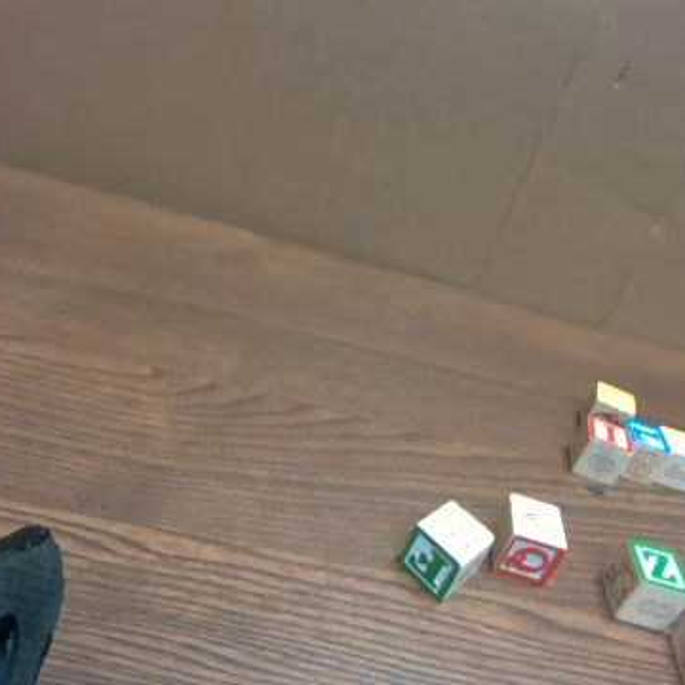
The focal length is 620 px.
Does the red-lettered cube at [529, 548] fit in 3 inches of space side to side?
Answer:
Yes.
Give the depth of the red-lettered cube at [529, 548] relative to the camera. A rough figure will do. Write numbers in words.
Answer:
Twelve inches.
